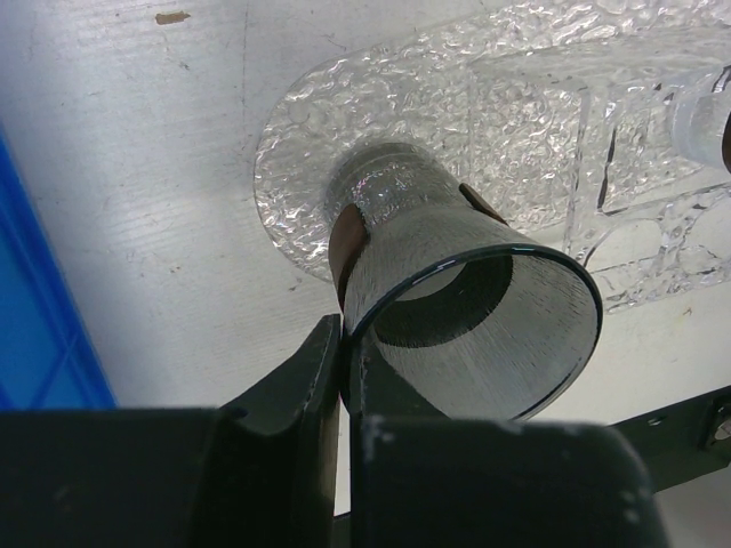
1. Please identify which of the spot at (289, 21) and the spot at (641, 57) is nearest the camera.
the spot at (289, 21)
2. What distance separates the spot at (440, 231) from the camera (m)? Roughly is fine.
0.13 metres
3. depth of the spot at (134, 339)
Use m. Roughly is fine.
0.23 metres
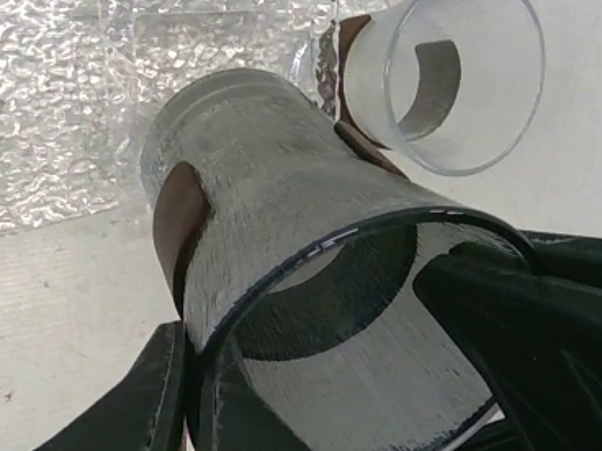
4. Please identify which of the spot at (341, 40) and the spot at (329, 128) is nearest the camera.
the spot at (329, 128)
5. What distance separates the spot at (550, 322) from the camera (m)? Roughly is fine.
0.13 metres
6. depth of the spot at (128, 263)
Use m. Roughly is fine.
0.34 metres
